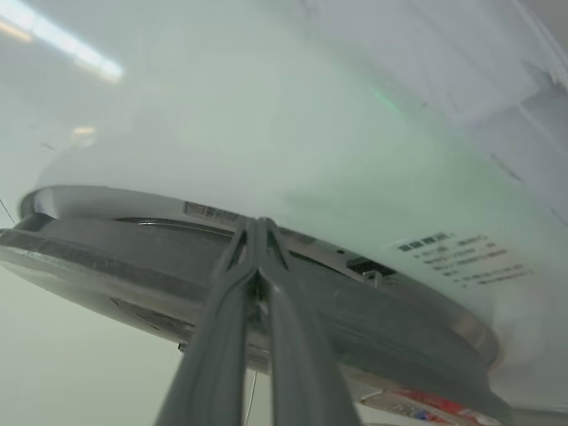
Out of the spot at pixel (287, 164) and the spot at pixel (339, 70), closest to the camera is the spot at pixel (339, 70).
Out of the spot at pixel (344, 209) and the spot at pixel (377, 77), the one further from the camera is the spot at pixel (344, 209).
The spot at pixel (344, 209) lies at a distance from the spot at pixel (337, 220) of about 0.8 cm.
The Euclidean distance from the spot at pixel (287, 164) to the spot at pixel (339, 70) measures 3.7 cm.
